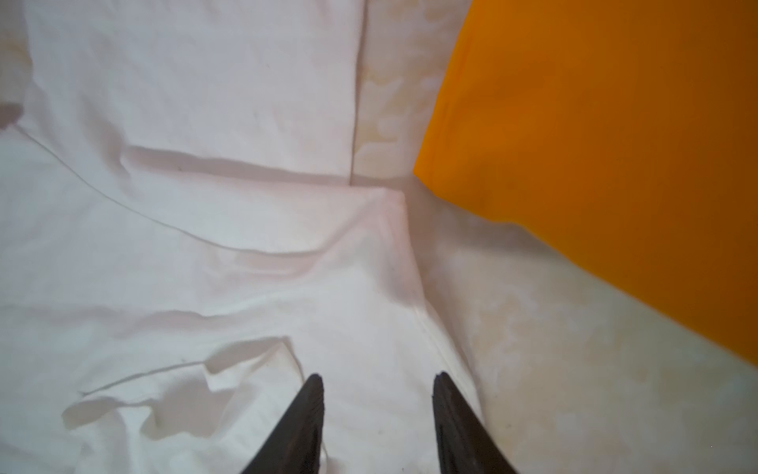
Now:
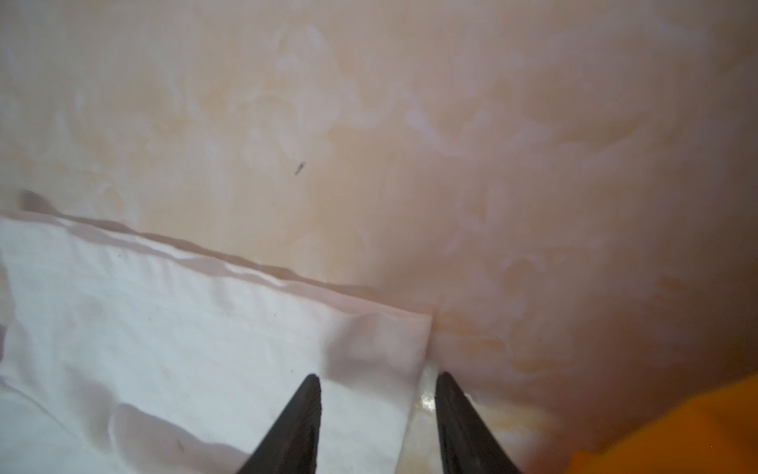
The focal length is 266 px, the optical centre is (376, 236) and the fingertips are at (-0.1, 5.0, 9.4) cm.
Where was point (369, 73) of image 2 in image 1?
out of view
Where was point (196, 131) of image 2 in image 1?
out of view
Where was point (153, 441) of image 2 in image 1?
[157, 171]
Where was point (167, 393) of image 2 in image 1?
[169, 120]
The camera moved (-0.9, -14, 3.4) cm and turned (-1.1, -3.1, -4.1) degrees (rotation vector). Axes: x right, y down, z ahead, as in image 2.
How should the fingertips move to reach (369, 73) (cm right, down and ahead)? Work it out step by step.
Match in image 1: out of view, so can't triangulate
Estimated depth: about 8.2 cm
Right of the camera: about -0.2 cm
Down from the camera: about -4.7 cm
From the fingertips = (right, down, depth) - fingertips = (-0.2, -4.7, 8.2) - (-0.1, 5.0, 9.4) = (-0.1, -9.7, -1.2) cm
Would closing now pinch that exact spot? no
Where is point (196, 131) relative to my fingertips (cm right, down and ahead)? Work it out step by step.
Match in image 1: out of view, so can't triangulate
Estimated depth: about 9.6 cm
Right of the camera: about -6.5 cm
Down from the camera: about -3.5 cm
From the fingertips = (right, down, depth) - fingertips = (-6.5, -3.5, 9.6) - (-0.1, 5.0, 9.4) = (-6.4, -8.5, 0.2) cm
Would closing now pinch that exact spot? no
